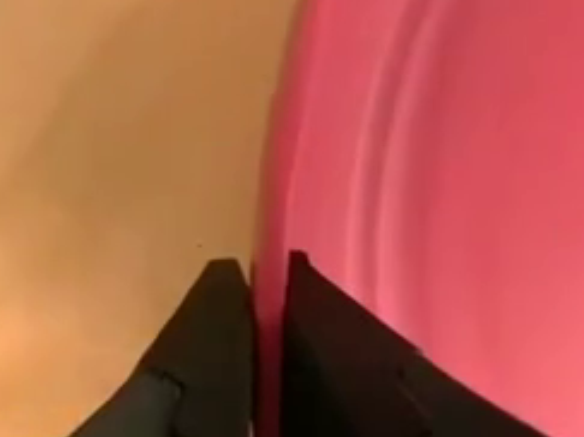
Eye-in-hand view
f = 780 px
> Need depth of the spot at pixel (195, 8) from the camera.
Roughly 11.6 cm from the viewpoint.
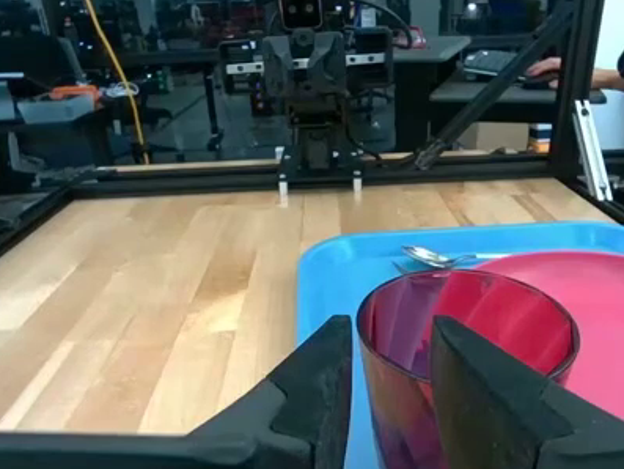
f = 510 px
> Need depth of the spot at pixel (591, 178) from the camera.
Roughly 69.7 cm from the viewpoint.
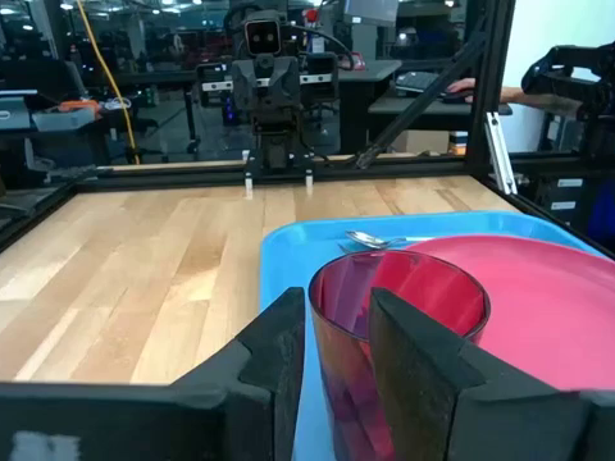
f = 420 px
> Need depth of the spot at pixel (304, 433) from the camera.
Roughly 26.7 cm from the viewpoint.
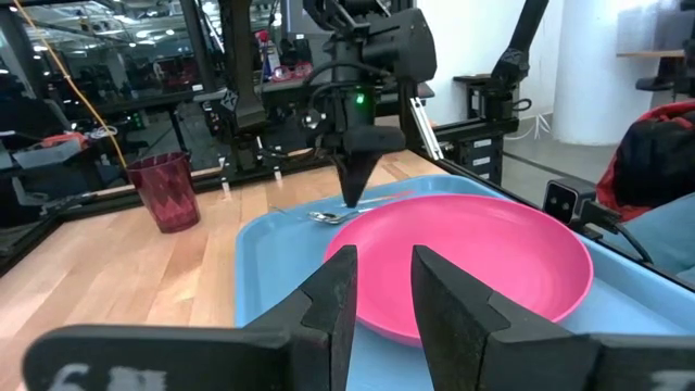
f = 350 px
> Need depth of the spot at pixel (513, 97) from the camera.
Roughly 89.0 cm from the viewpoint.
